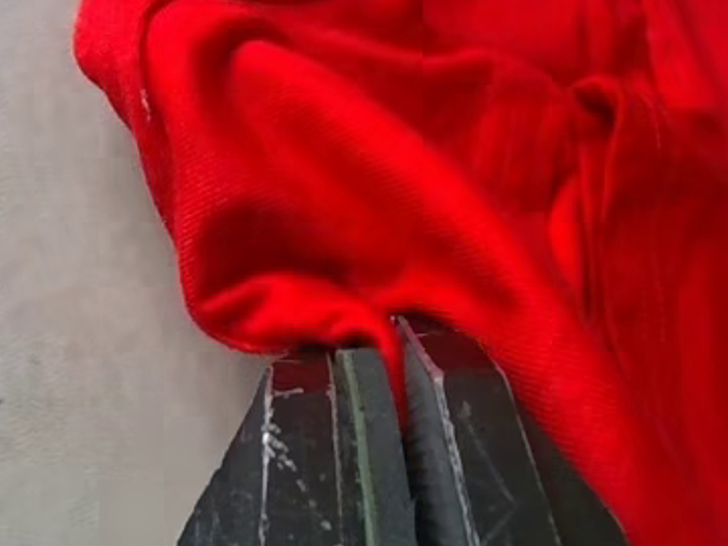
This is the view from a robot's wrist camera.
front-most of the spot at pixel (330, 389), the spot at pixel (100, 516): the spot at pixel (330, 389)
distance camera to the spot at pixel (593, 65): 16.8 cm
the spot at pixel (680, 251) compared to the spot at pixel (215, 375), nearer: the spot at pixel (215, 375)
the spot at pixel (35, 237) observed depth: 11.3 cm
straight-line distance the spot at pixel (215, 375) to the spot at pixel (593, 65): 10.3 cm
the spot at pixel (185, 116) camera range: 9.5 cm
